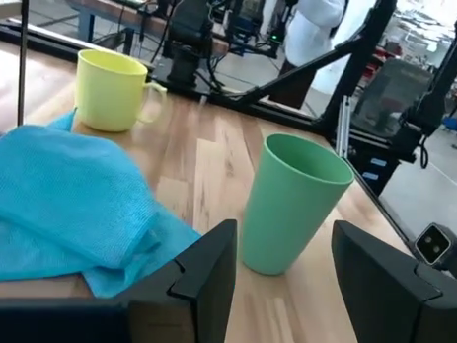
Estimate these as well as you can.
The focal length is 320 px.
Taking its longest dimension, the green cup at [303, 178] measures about 0.132 m.
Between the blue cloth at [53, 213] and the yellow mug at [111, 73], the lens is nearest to the blue cloth.
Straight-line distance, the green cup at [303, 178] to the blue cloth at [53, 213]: 0.203 m.
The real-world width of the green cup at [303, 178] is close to 0.069 m.
